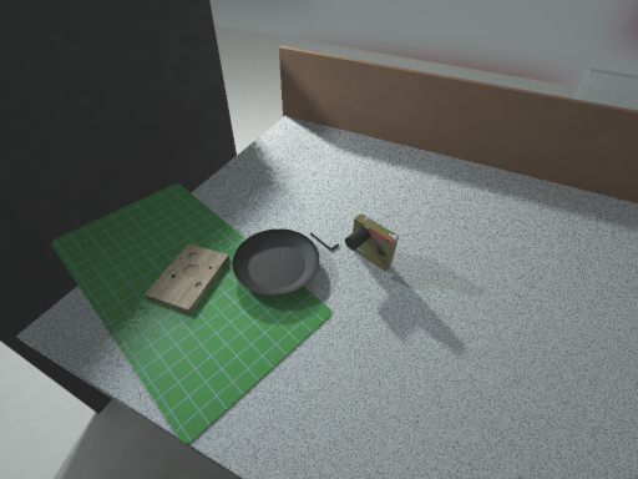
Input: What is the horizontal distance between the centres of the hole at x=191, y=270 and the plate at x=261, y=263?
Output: 7.6 inches.
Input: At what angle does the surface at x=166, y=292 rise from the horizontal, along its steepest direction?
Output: 0°.
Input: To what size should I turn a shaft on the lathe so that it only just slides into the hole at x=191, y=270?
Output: 1.5 inches.
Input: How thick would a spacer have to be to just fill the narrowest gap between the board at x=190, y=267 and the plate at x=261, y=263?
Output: 0.8 inches.
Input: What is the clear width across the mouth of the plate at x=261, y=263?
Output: 7.9 inches.
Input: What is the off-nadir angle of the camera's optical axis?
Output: 44°.
